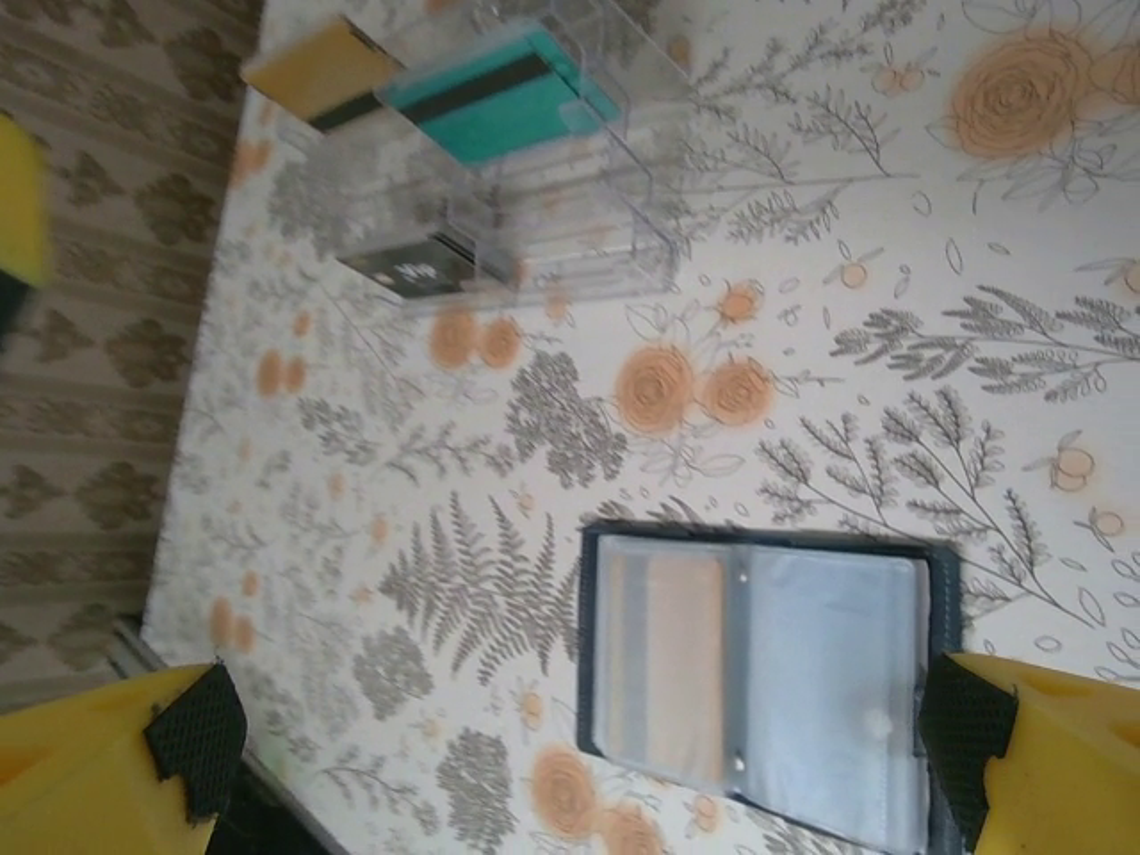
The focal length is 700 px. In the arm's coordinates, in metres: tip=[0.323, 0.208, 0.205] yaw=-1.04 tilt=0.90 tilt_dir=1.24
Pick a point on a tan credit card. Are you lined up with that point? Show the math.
Tan credit card: pixel (668, 668)
Where the gripper would land if lowered straight down: (924, 612)
Offset right in the picture ≈ -0.100 m
Offset up in the picture ≈ -0.025 m
Picture right, in the arm's axes = (cos(yaw), sin(yaw)) = (cos(-1.04), sin(-1.04)) = (0.506, -0.862)
Picture up, in the arm's axes = (-sin(yaw), cos(yaw)) = (0.862, 0.506)
Move = offset right * picture right + offset up * picture up = -0.100 * (0.506, -0.862) + (-0.025) * (0.862, 0.506) = (-0.072, 0.074) m
Goal = tip + move = (0.323, 0.208) + (-0.072, 0.074) = (0.251, 0.282) m
Distance to move = sqrt((-0.072)^2 + 0.074^2) = 0.103 m
Lined up (within 0.02 m)? 0.103 >= 0.02, so no
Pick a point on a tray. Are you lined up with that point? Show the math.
Tray: pixel (588, 198)
Where the gripper would land if lowered straight down: (924, 612)
Offset right in the picture ≈ -0.138 m
Offset up in the picture ≈ 0.202 m
Picture right, in the arm's axes = (cos(yaw), sin(yaw)) = (cos(-1.04), sin(-1.04)) = (0.506, -0.862)
Picture up, in the arm's axes = (-sin(yaw), cos(yaw)) = (0.862, 0.506)
Move = offset right * picture right + offset up * picture up = -0.138 * (0.506, -0.862) + 0.202 * (0.862, 0.506) = (0.104, 0.221) m
Goal = tip + move = (0.323, 0.208) + (0.104, 0.221) = (0.427, 0.429) m
Distance to move = sqrt(0.104^2 + 0.221^2) = 0.244 m
Lined up (within 0.02 m)? 0.244 >= 0.02, so no
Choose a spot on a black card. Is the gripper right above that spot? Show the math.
Black card: pixel (419, 268)
Where the gripper would land if lowered straight down: (924, 612)
Offset right in the picture ≈ -0.231 m
Offset up in the picture ≈ 0.181 m
Picture right, in the arm's axes = (cos(yaw), sin(yaw)) = (cos(-1.04), sin(-1.04)) = (0.506, -0.862)
Picture up, in the arm's axes = (-sin(yaw), cos(yaw)) = (0.862, 0.506)
Move = offset right * picture right + offset up * picture up = -0.231 * (0.506, -0.862) + 0.181 * (0.862, 0.506) = (0.039, 0.291) m
Goal = tip + move = (0.323, 0.208) + (0.039, 0.291) = (0.362, 0.499) m
Distance to move = sqrt(0.039^2 + 0.291^2) = 0.294 m
Lined up (within 0.02 m)? 0.294 >= 0.02, so no
